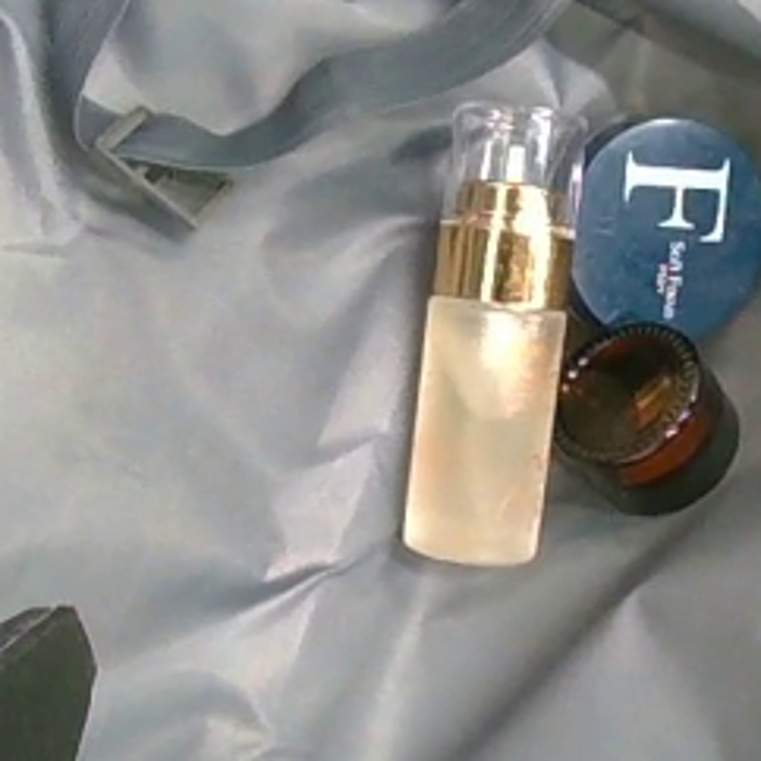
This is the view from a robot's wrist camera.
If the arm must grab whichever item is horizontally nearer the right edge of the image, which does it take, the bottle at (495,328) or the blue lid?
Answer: the blue lid
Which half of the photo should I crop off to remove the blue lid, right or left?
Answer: right
